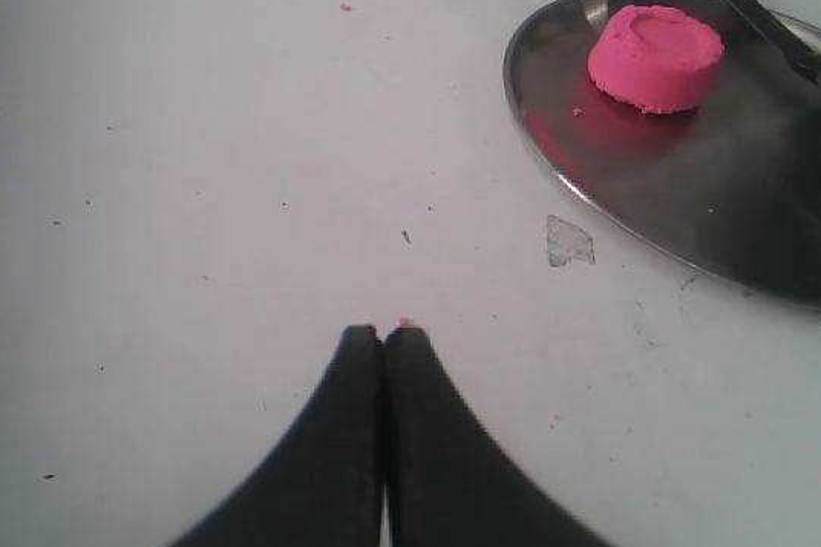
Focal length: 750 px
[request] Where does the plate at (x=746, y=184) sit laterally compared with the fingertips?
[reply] That's 18.3 centimeters to the right.
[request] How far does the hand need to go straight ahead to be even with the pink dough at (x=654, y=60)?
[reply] Approximately 29.2 centimeters.
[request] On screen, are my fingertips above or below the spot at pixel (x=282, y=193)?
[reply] The fingertips appear below the spot at pixel (x=282, y=193) in the image.
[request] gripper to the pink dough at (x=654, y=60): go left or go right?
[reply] My answer: right.
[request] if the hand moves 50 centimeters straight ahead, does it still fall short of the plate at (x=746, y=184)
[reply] no
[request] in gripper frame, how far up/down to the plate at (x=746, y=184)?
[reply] Shift 6.3 centimeters down.
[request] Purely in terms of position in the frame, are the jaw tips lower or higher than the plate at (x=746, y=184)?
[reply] The jaw tips are lower in the frame.
